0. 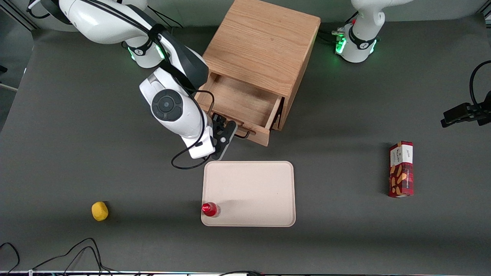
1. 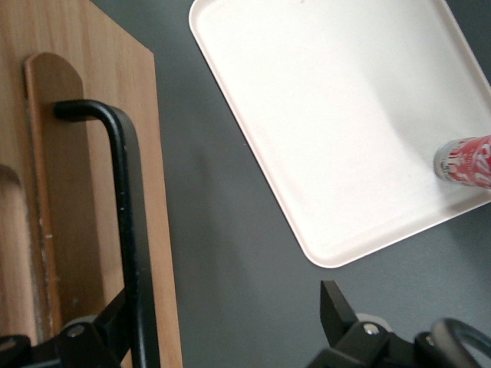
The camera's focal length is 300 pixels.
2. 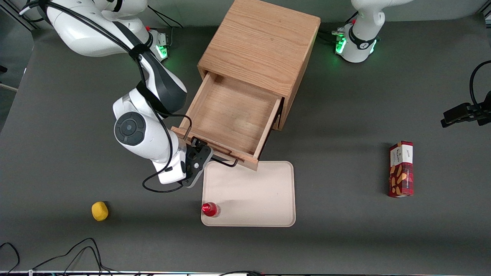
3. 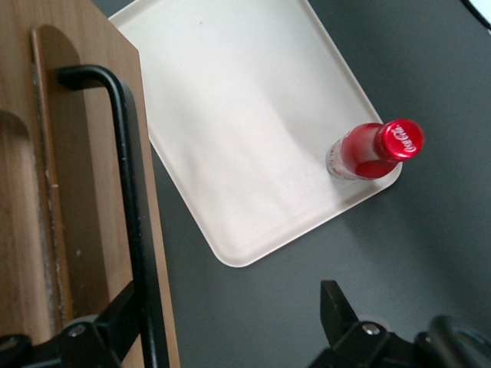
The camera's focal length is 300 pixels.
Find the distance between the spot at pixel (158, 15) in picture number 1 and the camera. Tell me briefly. Approximately 39.3 centimeters.
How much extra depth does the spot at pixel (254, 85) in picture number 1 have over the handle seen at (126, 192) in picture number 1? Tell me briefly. Looks like 25.7 centimeters.
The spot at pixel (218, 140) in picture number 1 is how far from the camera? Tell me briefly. Close to 39.5 centimeters.
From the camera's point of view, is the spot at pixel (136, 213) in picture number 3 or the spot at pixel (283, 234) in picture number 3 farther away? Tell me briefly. That's the spot at pixel (283, 234) in picture number 3.
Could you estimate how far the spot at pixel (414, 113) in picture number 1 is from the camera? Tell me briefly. Approximately 35.1 centimeters.
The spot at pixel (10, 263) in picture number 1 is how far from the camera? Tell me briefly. Looks like 11.8 centimeters.
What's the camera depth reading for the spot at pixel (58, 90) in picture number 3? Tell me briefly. Roughly 13.7 centimeters from the viewpoint.
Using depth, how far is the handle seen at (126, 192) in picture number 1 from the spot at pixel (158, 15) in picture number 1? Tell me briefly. The distance is about 36.2 centimeters.
